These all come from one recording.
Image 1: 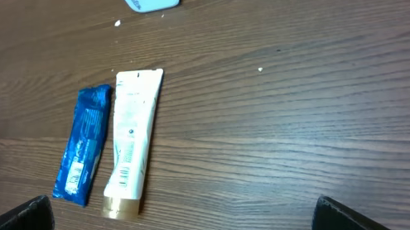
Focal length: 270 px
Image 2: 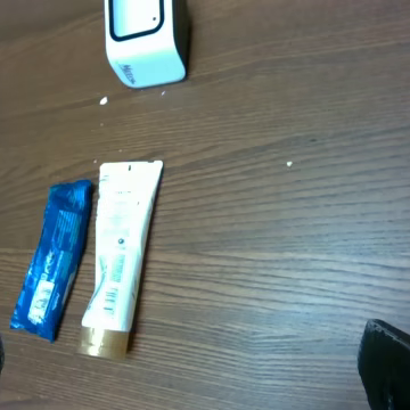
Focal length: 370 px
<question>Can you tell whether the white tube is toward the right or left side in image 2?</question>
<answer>left</answer>
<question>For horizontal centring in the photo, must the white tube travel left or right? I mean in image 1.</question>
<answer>right</answer>
